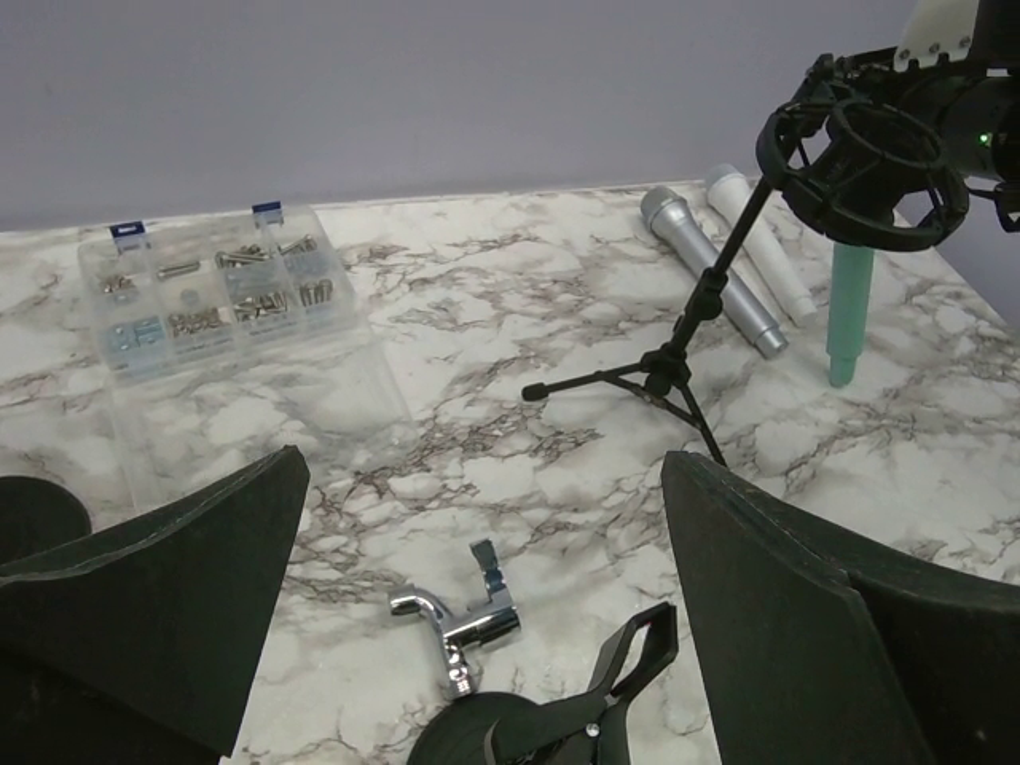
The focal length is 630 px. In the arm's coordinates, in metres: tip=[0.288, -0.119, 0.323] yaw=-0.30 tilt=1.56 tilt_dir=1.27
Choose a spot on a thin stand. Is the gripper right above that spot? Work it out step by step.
Thin stand: pixel (666, 367)
Going straight down, the gripper lands at: (420, 727)
Offset right in the image ≈ 0.172 m
Offset up in the image ≈ 0.256 m
Image right, in the arm's axes = (cos(yaw), sin(yaw)) = (cos(-0.30), sin(-0.30)) = (0.955, -0.296)
Image up, in the arm's axes = (-sin(yaw), cos(yaw)) = (0.296, 0.955)
Move = offset right × image right + offset up × image up = 0.172 × (0.955, -0.296) + 0.256 × (0.296, 0.955) = (0.240, 0.194) m
New position = tip + move = (0.288, -0.119) + (0.240, 0.194) = (0.528, 0.075) m
Distance to move = √(0.240² + 0.194²) = 0.309 m
Lined up (within 0.02 m)? 0.309 ≥ 0.02, so no
